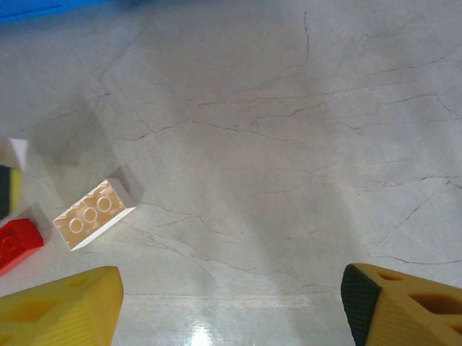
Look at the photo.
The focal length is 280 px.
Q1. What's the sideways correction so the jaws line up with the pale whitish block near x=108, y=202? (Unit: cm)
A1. Around 10.3 centimetres left.

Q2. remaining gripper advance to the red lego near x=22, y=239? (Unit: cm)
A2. 13.0 centimetres or so.

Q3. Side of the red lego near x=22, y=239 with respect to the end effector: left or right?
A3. The answer is left.

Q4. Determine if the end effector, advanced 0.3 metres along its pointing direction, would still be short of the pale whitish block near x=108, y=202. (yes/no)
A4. no

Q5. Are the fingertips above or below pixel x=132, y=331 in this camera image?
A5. The fingertips appear above pixel x=132, y=331 in the camera image.

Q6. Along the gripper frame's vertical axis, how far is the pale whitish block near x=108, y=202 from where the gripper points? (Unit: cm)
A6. Go 5.5 centimetres down.

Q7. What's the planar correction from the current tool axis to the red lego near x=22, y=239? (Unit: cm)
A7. It's 18.5 centimetres left and 9.1 centimetres down in the gripper's frame.

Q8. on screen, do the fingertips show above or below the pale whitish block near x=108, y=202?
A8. The fingertips appear below the pale whitish block near x=108, y=202 in the picture.

